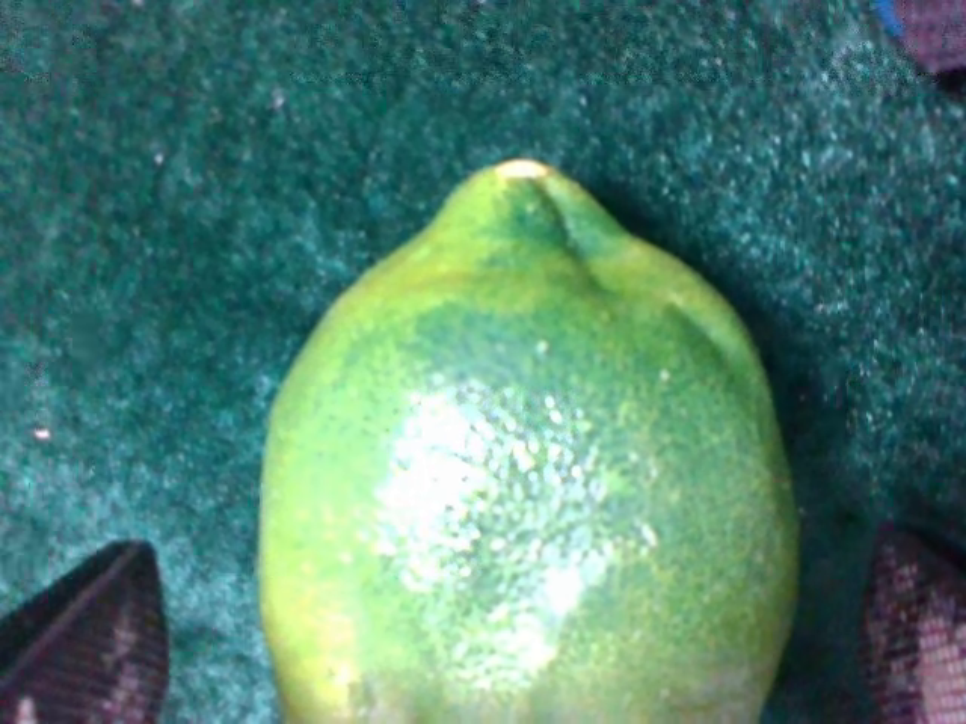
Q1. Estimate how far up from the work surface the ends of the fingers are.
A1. 2.7 cm.

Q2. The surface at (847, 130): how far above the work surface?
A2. 0.0 cm.

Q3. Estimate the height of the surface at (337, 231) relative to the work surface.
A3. 0.0 cm.

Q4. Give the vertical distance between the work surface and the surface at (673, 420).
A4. 4.8 cm.

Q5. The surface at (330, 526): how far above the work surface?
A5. 5.3 cm.

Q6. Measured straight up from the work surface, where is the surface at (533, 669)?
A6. 6.0 cm.

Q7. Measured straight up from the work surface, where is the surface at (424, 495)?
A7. 5.5 cm.

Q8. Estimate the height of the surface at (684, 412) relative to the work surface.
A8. 4.7 cm.

